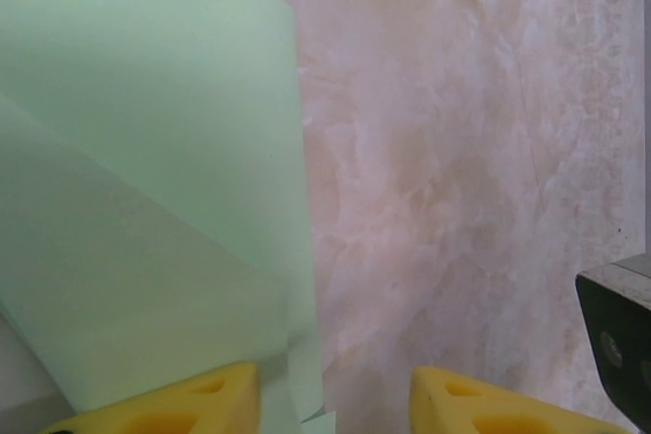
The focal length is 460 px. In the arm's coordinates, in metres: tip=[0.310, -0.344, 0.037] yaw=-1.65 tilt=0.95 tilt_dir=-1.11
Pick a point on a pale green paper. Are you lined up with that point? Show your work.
Pale green paper: pixel (161, 75)
Going straight down, the gripper lands at: (277, 369)
Offset right in the picture ≈ -0.027 m
Offset up in the picture ≈ 0.060 m
Picture right, in the arm's axes = (cos(yaw), sin(yaw)) = (cos(-1.65), sin(-1.65)) = (-0.079, -0.997)
Picture up, in the arm's axes = (-sin(yaw), cos(yaw)) = (0.997, -0.079)
Move = offset right × picture right + offset up × picture up = -0.027 × (-0.079, -0.997) + 0.060 × (0.997, -0.079) = (0.062, 0.022) m
New position = tip + move = (0.310, -0.344) + (0.062, 0.022) = (0.372, -0.322) m
Length of the move = √(0.062² + 0.022²) = 0.066 m
Lined up (within 0.02 m)? 0.066 ≥ 0.02, so no
